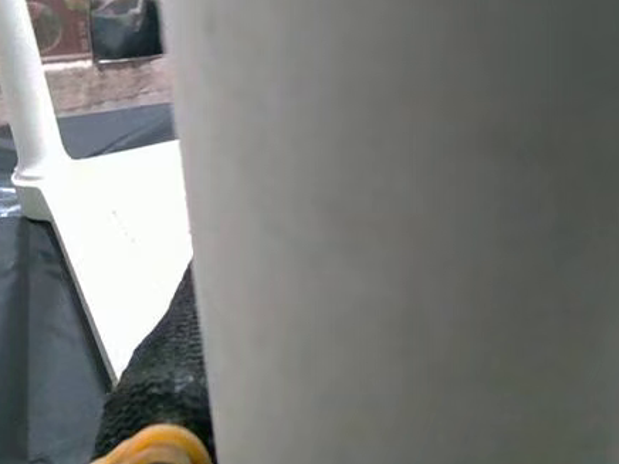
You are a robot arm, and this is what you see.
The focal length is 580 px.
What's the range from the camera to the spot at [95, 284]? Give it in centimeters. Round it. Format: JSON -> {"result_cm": 35}
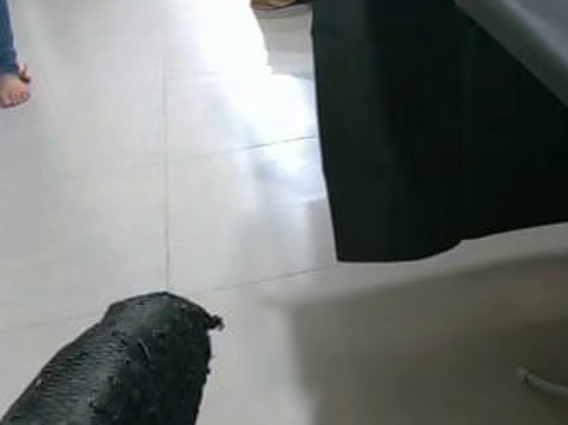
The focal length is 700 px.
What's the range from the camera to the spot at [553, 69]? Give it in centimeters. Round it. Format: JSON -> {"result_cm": 37}
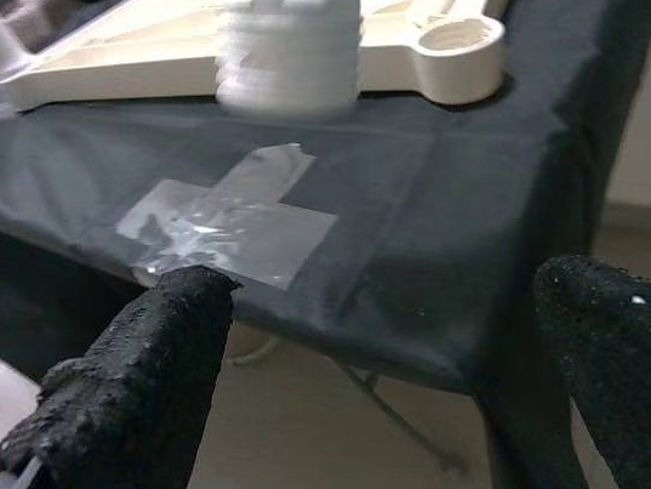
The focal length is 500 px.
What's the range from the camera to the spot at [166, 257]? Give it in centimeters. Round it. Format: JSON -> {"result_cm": 29}
